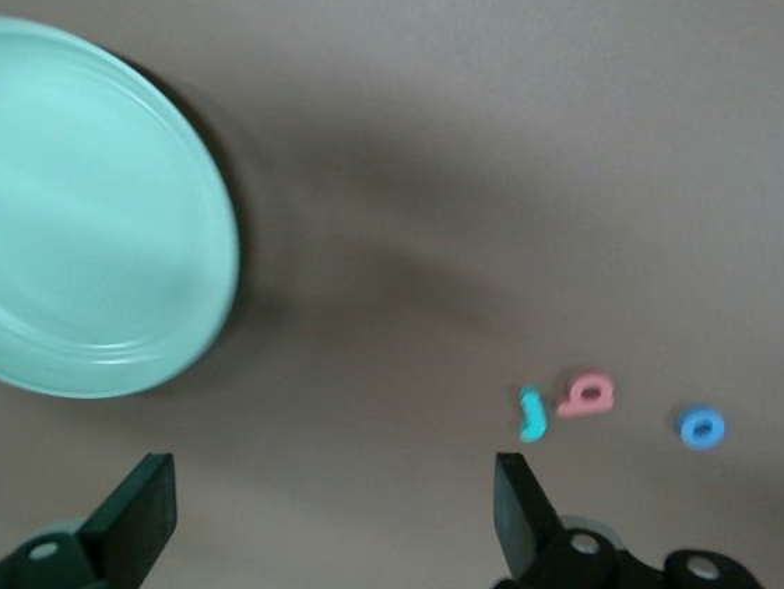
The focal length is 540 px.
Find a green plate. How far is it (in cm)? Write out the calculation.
Position in the image: (60, 210)
Edge pixels: (79, 38), (79, 398)
Apparent size = 398 - 38 = 360 px
Physical size ~ 19.2 cm
Depth = focal length * physical size / apparent size = 540 * 19.2 / 360 = 28.8 cm
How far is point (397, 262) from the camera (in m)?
0.296
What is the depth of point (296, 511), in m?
0.363
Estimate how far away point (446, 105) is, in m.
0.266
